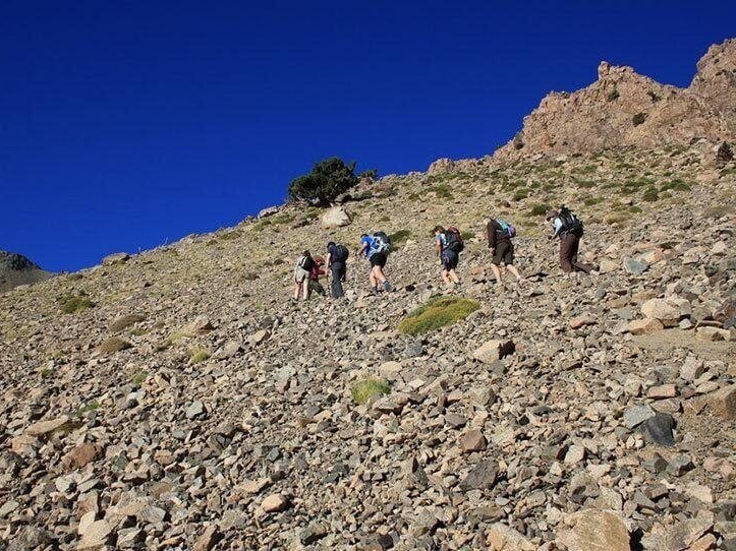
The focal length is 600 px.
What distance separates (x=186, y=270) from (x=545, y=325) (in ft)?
81.7

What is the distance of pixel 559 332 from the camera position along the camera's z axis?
10267mm

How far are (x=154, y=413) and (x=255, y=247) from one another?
1038 inches

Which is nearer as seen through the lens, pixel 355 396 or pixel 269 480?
pixel 269 480

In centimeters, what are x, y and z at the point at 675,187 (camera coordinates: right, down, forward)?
(1592, -457, 3178)

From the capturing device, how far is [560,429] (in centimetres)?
717

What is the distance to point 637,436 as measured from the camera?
262 inches

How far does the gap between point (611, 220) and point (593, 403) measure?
778 inches

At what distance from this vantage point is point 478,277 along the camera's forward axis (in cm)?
1760

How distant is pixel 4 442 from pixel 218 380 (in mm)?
4075

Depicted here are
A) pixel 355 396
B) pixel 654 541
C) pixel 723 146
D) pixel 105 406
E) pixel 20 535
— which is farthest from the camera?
pixel 723 146

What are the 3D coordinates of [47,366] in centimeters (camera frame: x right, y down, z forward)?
(-884, 251, 1610)

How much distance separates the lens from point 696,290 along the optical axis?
34.2 ft

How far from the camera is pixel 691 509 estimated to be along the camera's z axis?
5429 millimetres

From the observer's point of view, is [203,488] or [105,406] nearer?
[203,488]

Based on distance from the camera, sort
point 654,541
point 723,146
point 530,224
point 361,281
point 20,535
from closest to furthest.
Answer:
point 654,541, point 20,535, point 361,281, point 530,224, point 723,146

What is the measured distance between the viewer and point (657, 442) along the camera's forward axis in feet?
21.3

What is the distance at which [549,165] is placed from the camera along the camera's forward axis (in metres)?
52.4

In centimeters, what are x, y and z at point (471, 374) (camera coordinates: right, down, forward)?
(160, 154, 934)

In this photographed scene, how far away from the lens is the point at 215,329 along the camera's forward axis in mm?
16834

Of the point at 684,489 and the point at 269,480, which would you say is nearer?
the point at 684,489

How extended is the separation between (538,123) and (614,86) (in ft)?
25.8

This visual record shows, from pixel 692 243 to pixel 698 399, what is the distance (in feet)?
28.0
